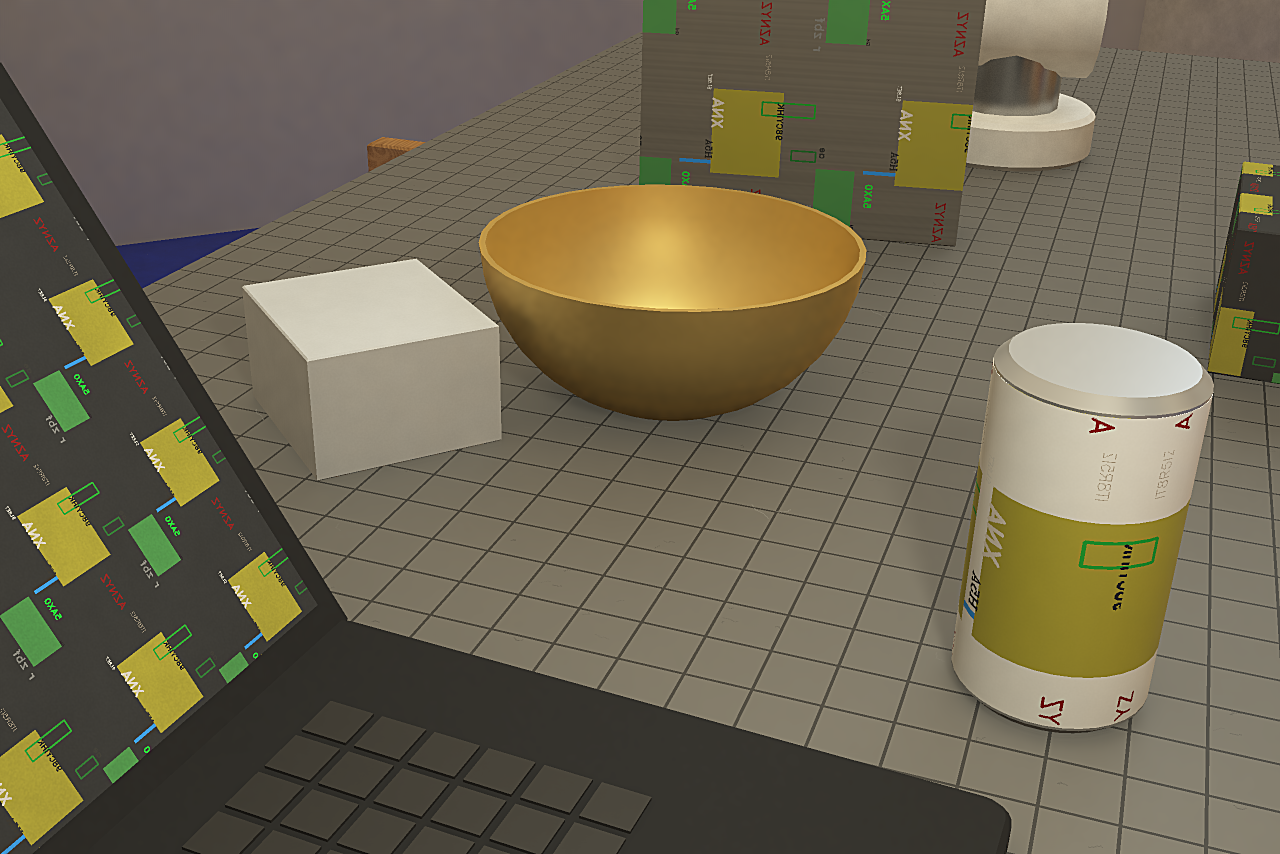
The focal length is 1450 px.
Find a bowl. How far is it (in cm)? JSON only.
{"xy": [671, 271], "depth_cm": 76.8}
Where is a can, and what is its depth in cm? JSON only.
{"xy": [1077, 522], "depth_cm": 43.8}
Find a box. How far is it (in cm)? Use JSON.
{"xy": [373, 366], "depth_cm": 61.0}
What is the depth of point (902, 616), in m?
0.54
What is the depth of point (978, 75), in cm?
108.1
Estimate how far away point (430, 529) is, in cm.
58.5
